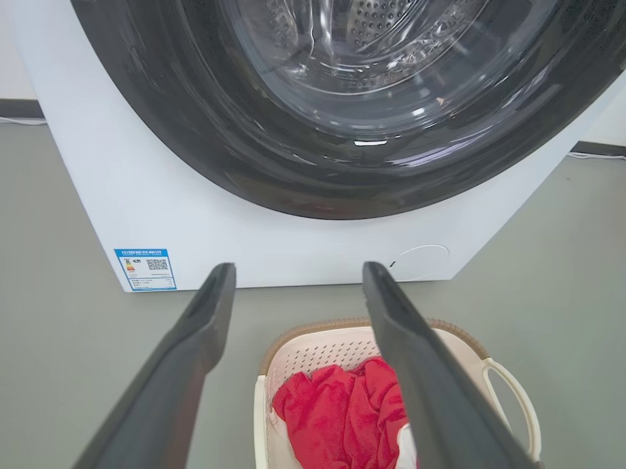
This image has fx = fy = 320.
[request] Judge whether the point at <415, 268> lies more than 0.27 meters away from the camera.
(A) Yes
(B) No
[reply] (A)
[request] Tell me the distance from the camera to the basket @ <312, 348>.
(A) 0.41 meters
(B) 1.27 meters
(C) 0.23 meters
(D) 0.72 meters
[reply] (A)
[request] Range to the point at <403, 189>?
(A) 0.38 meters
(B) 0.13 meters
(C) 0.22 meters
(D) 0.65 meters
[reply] (A)
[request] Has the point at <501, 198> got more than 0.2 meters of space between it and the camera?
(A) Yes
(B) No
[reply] (A)
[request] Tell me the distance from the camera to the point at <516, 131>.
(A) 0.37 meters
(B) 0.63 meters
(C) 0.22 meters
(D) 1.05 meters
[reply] (A)
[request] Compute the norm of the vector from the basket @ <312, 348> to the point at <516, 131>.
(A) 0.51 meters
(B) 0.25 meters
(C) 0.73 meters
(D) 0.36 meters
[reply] (D)
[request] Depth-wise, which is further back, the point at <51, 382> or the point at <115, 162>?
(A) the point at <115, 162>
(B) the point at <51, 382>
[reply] (B)
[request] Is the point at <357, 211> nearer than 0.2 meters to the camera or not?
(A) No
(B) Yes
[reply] (A)
